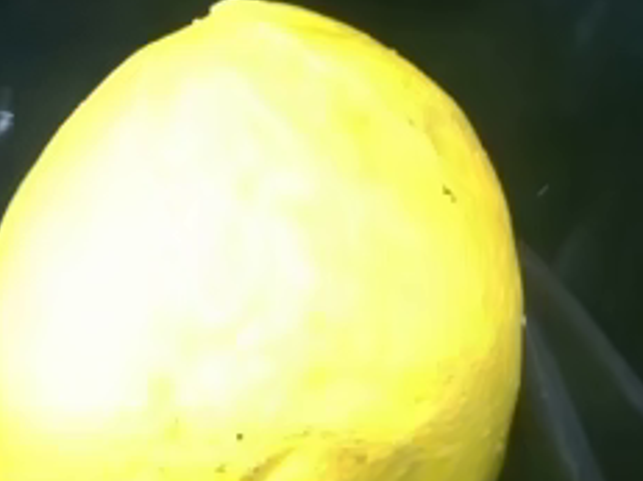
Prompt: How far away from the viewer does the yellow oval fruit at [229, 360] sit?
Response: Estimated at 3.5 inches.

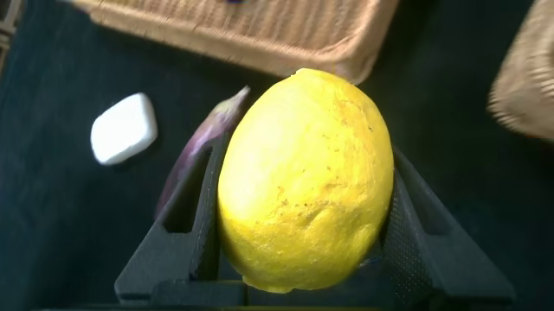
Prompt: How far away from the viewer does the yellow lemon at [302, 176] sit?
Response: Estimated at 3.6 inches.

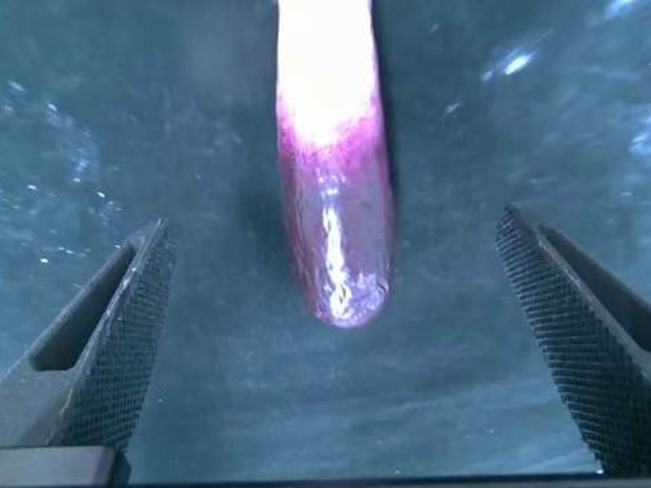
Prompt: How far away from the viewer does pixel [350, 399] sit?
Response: Estimated at 11.1 inches.

